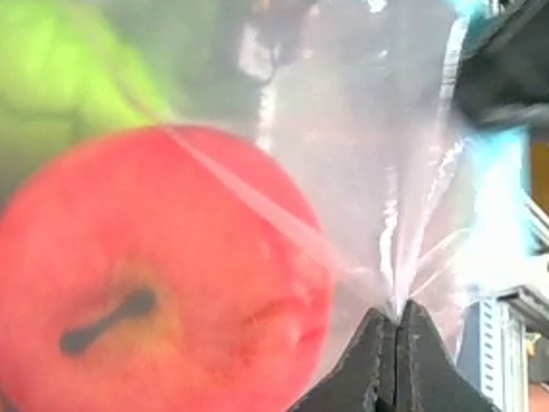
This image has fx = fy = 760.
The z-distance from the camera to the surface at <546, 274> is 0.916 metres.
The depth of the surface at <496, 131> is 0.152 metres.
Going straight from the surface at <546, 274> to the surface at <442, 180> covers 0.831 metres.
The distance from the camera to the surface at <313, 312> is 0.151 metres.
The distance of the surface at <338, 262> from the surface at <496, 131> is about 0.042 metres.
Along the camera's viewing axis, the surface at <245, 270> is 0.157 metres out.
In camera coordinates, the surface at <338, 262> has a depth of 0.152 metres.
